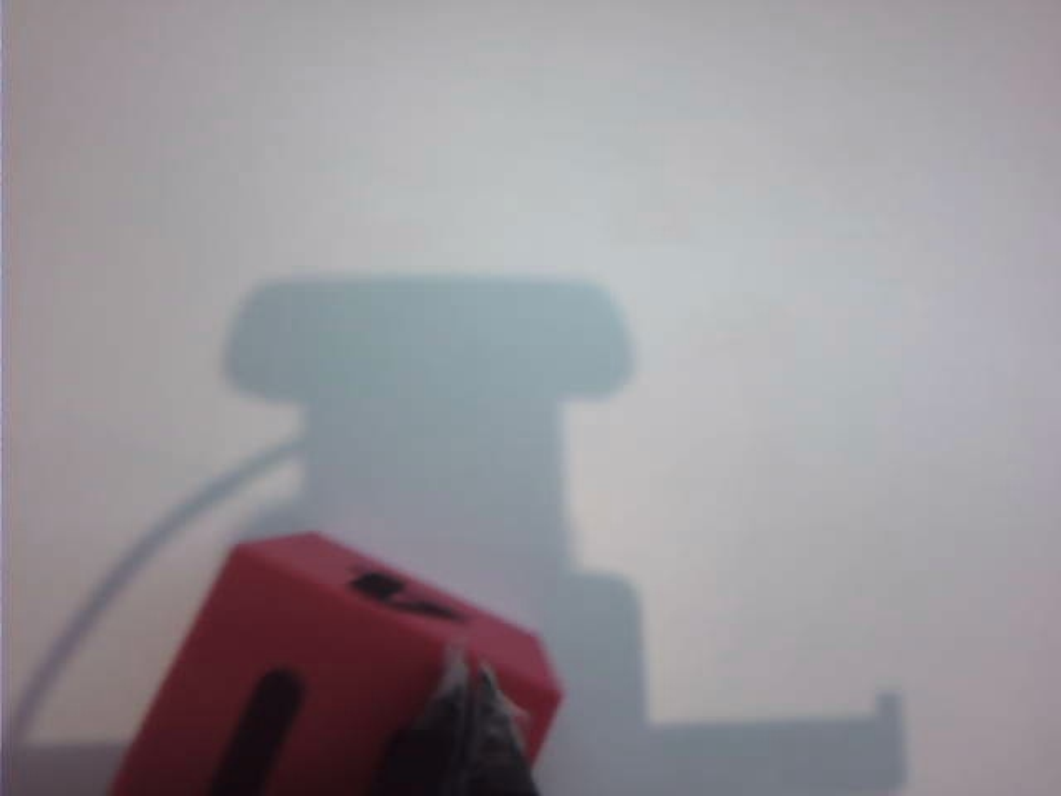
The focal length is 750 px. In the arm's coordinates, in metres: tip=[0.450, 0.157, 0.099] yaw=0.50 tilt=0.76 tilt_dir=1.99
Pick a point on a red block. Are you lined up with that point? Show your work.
Red block: at (310, 655)
Where the gripper would land if it went straight down: (473, 664)
Offset right in the image ≈ -0.023 m
Offset up in the image ≈ 0.002 m
Image right, in the arm's axes = (cos(yaw), sin(yaw)) = (cos(0.50), sin(0.50)) = (0.878, 0.479)
Image up, in the arm's axes = (-sin(yaw), cos(yaw)) = (-0.479, 0.878)
Move = offset right × image right + offset up × image up = -0.023 × (0.878, 0.479) + 0.002 × (-0.479, 0.878) = (-0.021, -0.009) m
Target = tip + move = (0.450, 0.157) + (-0.021, -0.009) = (0.429, 0.148) m
Distance to move = √((-0.021)² + (-0.009)²) = 0.023 m
Lined up (within 0.02 m)? 0.023 ≥ 0.02, so no
